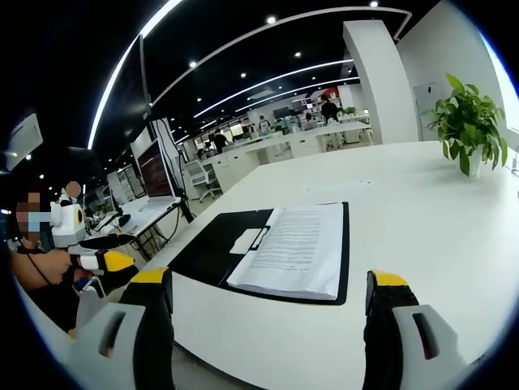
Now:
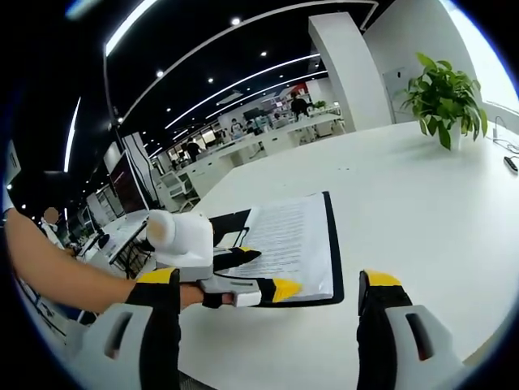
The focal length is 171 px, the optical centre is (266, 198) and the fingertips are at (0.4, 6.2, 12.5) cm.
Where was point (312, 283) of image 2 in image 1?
[320, 284]
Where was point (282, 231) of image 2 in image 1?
[299, 234]
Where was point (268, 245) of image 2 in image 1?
[284, 244]
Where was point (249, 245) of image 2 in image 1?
[268, 242]
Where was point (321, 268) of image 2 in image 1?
[330, 271]
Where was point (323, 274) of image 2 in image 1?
[331, 277]
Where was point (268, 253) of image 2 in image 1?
[284, 252]
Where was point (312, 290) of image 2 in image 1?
[319, 289]
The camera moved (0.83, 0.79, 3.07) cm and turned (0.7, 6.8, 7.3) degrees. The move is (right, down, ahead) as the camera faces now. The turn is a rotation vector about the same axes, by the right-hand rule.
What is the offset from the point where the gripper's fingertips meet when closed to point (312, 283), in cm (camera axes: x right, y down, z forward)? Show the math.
In image 1: (320, 284)
Lens distortion: too large to triangulate
Estimated depth ≈ 21.8 cm
Right of the camera ≈ 6.7 cm
Down from the camera ≈ 12.2 cm
From the fingertips = (right, down, depth) - fingertips = (6.7, 12.2, 21.8) - (0.4, 6.2, 12.5) = (6.3, 6.0, 9.3) cm
Between the fingers? no
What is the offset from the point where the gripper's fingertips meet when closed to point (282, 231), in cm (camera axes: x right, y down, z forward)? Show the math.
In image 1: (299, 234)
Lens distortion: small
Without the rotation = (299, 234) rotated by (-0.7, -6.8, -7.3) degrees = (283, 232)
Shift in x = 283 - 282 = 1 px, too small to triangulate
Estimated depth ≈ 36.2 cm
Right of the camera ≈ 3.6 cm
Down from the camera ≈ 7.1 cm
From the fingertips = (right, down, depth) - fingertips = (3.6, 7.1, 36.2) - (0.4, 6.2, 12.5) = (3.2, 0.9, 23.7) cm
Between the fingers? no
